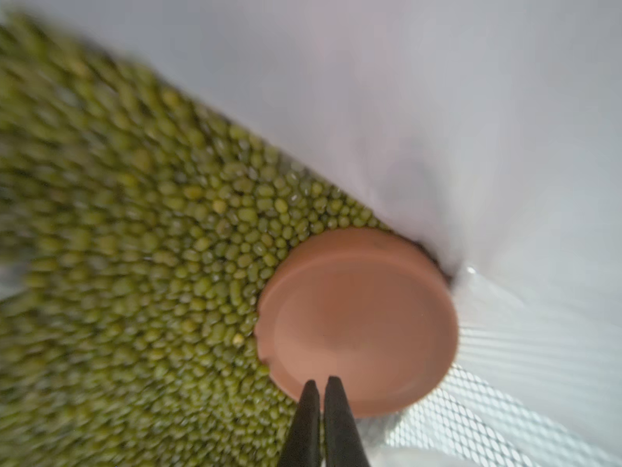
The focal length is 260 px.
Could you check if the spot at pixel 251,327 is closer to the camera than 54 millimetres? no
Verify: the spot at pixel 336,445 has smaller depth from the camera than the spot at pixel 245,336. yes
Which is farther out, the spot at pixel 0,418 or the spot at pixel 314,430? the spot at pixel 0,418
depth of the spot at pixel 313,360 127 millimetres
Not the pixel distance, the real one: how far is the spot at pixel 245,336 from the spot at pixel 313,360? 35 millimetres
